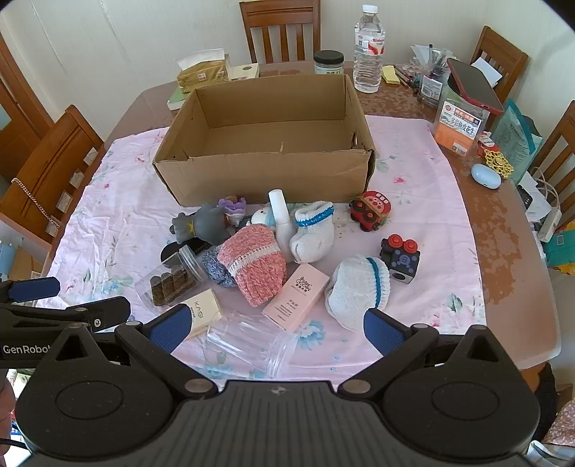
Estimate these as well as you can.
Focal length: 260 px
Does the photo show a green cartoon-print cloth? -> nope
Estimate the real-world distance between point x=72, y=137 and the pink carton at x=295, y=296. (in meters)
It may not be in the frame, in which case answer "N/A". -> roughly 0.762 metres
